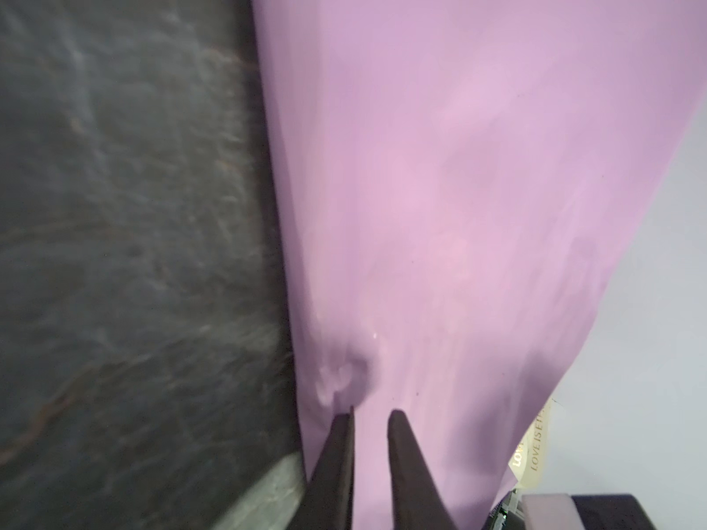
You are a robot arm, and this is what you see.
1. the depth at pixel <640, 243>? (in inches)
20.5
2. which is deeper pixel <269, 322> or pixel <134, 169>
pixel <269, 322>
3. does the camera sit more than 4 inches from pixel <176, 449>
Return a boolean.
False
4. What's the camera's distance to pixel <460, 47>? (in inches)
2.7
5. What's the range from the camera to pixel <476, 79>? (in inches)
3.0
